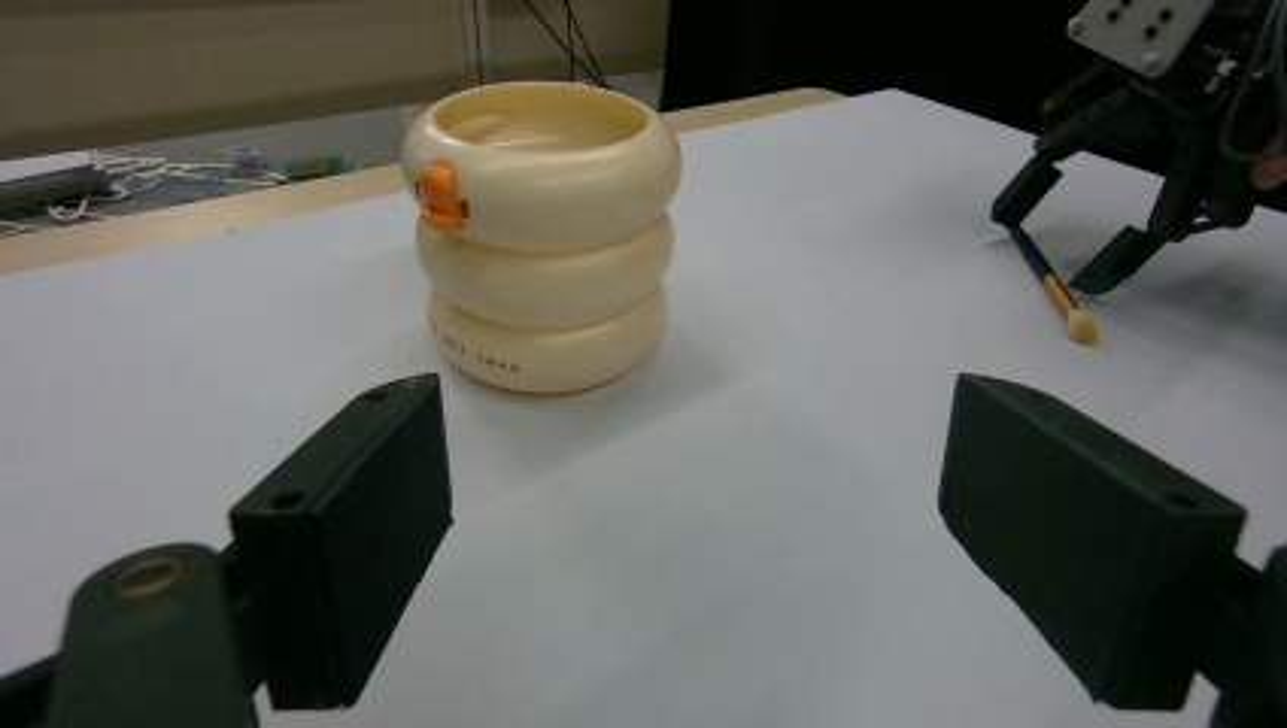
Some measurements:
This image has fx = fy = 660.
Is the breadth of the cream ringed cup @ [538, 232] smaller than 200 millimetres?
yes

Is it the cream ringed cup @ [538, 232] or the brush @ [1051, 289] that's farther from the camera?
the brush

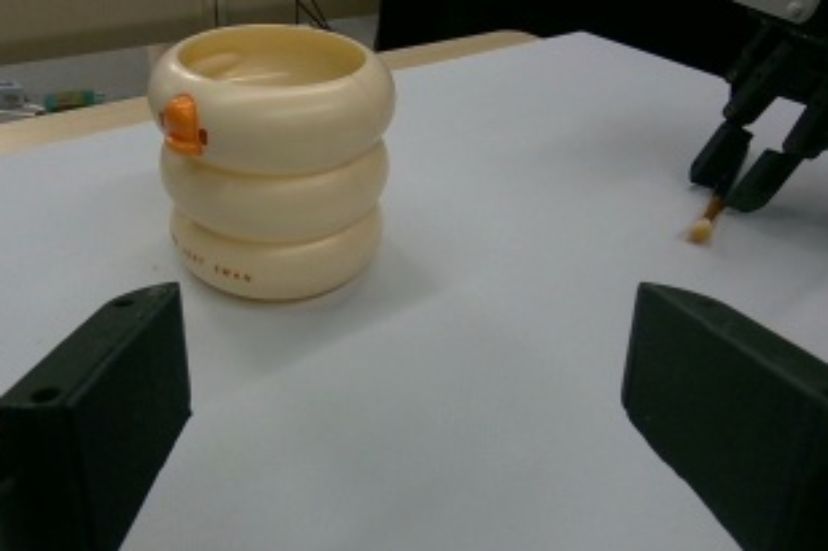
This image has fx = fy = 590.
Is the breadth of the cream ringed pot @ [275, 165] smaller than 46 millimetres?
no

